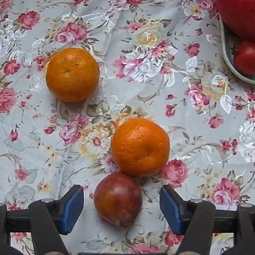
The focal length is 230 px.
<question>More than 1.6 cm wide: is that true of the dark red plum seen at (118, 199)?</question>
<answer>Yes</answer>
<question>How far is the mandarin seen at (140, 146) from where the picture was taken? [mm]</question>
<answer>155 mm</answer>
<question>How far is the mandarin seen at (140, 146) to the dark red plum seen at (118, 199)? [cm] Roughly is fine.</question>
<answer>4 cm</answer>
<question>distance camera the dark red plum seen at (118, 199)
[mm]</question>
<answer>152 mm</answer>
